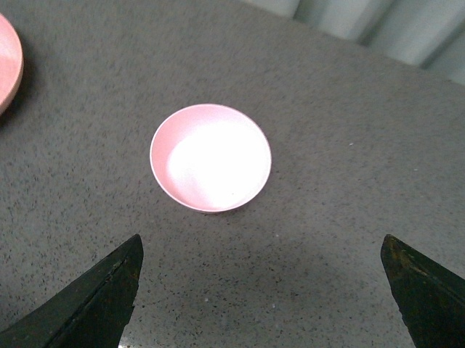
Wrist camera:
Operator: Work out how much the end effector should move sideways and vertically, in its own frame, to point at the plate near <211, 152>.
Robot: Shift 3.4 centimeters to the left and 7.4 centimeters down.
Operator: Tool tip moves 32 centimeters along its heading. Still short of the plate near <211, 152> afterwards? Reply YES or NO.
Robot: NO
